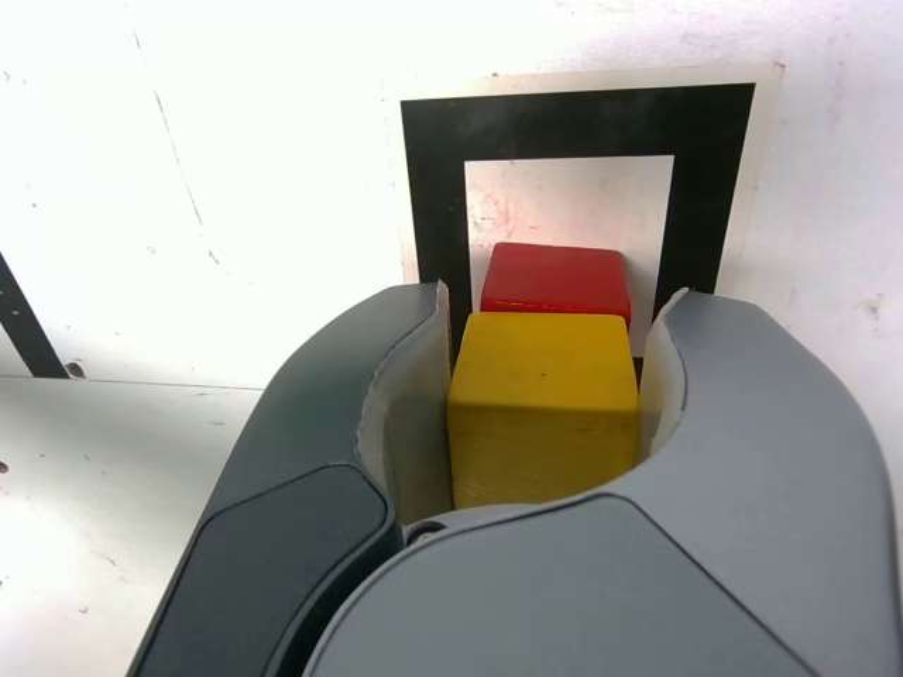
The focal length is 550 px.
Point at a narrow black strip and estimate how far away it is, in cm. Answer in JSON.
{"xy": [35, 363], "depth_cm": 24.7}
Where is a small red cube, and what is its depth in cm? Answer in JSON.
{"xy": [531, 278], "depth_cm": 15.8}
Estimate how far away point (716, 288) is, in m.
0.176
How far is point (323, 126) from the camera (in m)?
0.170
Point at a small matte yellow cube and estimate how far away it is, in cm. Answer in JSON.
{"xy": [543, 402], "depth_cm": 11.6}
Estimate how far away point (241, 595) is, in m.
0.061
